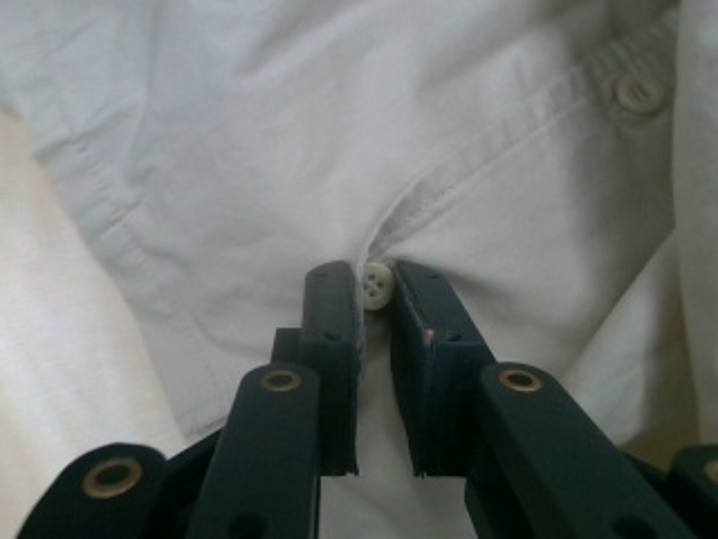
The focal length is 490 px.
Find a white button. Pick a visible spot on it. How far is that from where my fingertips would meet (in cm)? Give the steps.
Where the fingertips would meet: pixel (363, 298), depth ≈ 11.2 cm
White button: pixel (640, 90), depth ≈ 12.4 cm
Forward = object depth − fingertip depth = 12.4 − 11.2 = 1.2 cm
Right of the fingertips ≈ 7.2 cm
Down from the fingertips ≈ -5.3 cm
Distance = √(forward² + right² + down²) = √(1.2² + 7.2² + (-5.3)²) = 9.0 cm
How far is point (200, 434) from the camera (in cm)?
11.8
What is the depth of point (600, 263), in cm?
11.9
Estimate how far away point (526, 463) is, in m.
0.054
